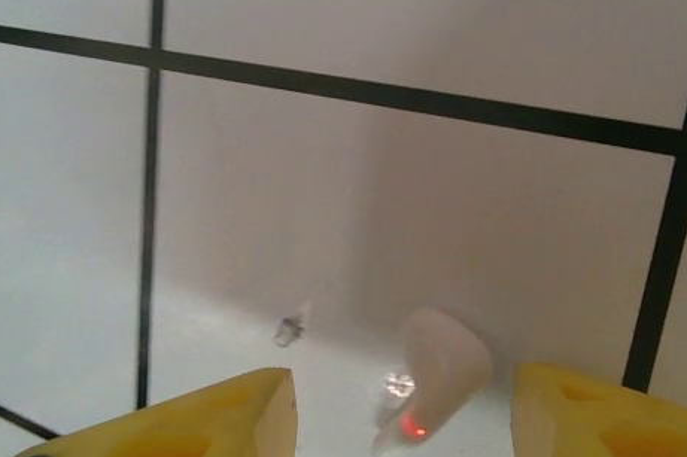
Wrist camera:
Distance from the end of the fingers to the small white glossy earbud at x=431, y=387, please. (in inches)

0.6 inches

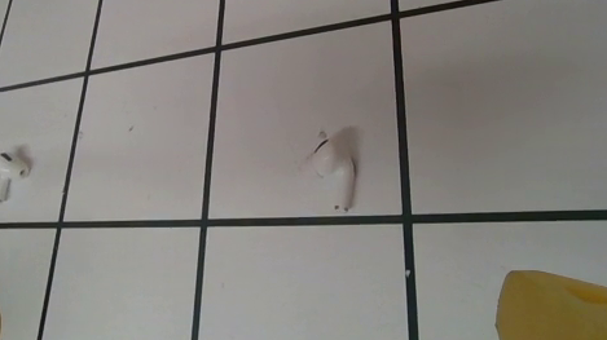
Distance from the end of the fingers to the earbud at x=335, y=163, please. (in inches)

6.0 inches

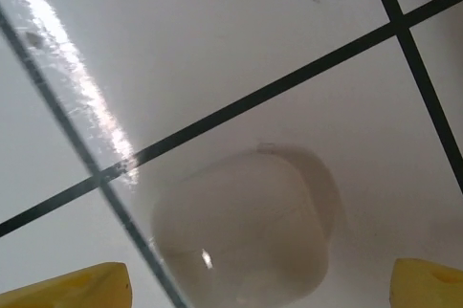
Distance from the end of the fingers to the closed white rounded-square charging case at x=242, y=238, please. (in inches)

0.5 inches

